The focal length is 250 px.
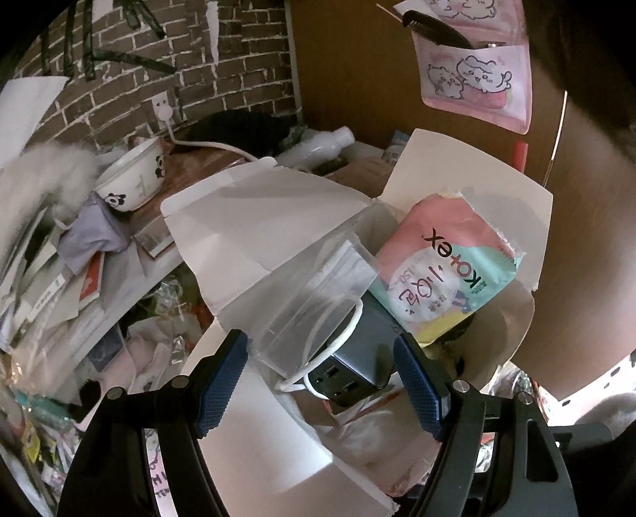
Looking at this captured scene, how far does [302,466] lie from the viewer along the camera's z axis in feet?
0.270

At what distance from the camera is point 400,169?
0.172 m

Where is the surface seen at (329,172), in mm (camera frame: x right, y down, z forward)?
(20, -170, 396)

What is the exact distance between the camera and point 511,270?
95mm

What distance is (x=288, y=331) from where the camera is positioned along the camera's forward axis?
12.7 centimetres

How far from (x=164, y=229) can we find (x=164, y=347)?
148 mm

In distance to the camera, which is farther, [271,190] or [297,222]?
[271,190]

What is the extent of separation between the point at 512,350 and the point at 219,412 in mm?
158

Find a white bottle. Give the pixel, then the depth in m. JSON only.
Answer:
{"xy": [318, 145], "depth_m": 0.377}

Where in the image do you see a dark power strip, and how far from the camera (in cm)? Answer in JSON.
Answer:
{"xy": [358, 358], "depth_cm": 11.8}

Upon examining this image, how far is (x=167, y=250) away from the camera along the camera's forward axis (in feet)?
0.828

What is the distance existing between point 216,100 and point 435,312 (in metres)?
0.623

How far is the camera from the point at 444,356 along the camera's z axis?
0.674ft

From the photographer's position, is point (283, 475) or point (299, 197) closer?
point (283, 475)

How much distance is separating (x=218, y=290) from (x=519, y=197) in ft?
0.710

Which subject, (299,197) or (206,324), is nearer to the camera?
(299,197)

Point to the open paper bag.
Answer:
(457, 191)

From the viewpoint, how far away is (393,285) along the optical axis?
142 millimetres

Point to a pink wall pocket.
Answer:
(473, 68)

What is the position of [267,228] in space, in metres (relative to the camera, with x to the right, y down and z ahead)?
(-0.035, -0.030, 0.168)

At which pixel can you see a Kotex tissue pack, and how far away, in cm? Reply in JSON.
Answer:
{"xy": [445, 271], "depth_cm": 11.8}

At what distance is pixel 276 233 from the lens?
166 mm

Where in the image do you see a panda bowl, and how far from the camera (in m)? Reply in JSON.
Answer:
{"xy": [131, 179], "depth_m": 0.206}
